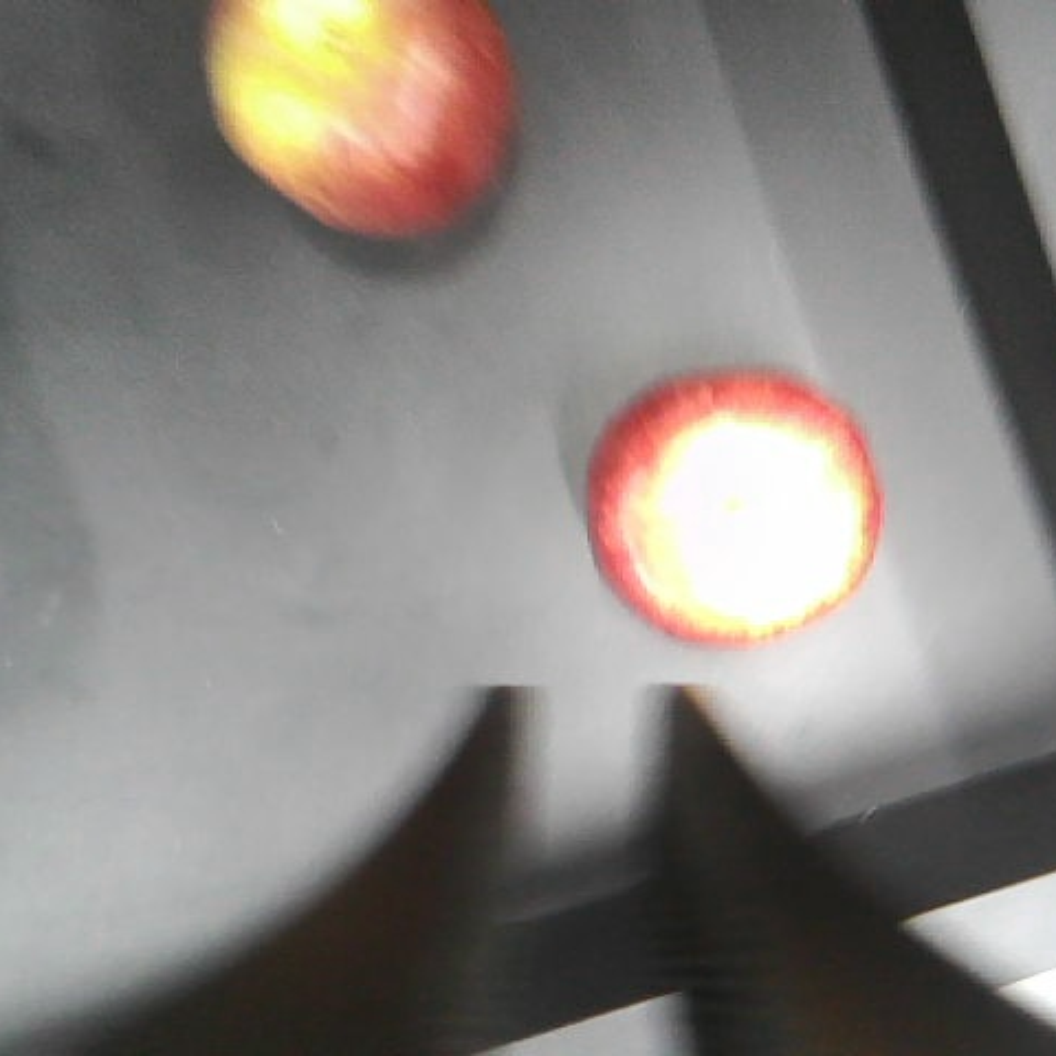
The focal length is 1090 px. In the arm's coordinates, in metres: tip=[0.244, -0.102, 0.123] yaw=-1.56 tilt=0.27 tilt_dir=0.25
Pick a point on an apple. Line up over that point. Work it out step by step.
Apple: pixel (370, 108)
Where the gripper would land: (627, 545)
Gap right in the image ≈ -0.066 m
Gap up in the image ≈ 0.107 m
Image right, in the arm's axes = (cos(yaw), sin(yaw)) = (cos(-1.56), sin(-1.56)) = (0.011, -1.000)
Image up, in the arm's axes = (-sin(yaw), cos(yaw)) = (1.000, 0.011)
Move = gap right · image right + gap up · image up = -0.066 · (0.011, -1.000) + 0.107 · (1.000, 0.011) = (0.106, 0.067) m
Goal = tip + move = (0.244, -0.102) + (0.106, 0.067) = (0.350, -0.035) m
Length of the move = √(0.106² + 0.067²) = 0.125 m
Lined up already (within 0.02 m)? 0.125 ≥ 0.02, so no
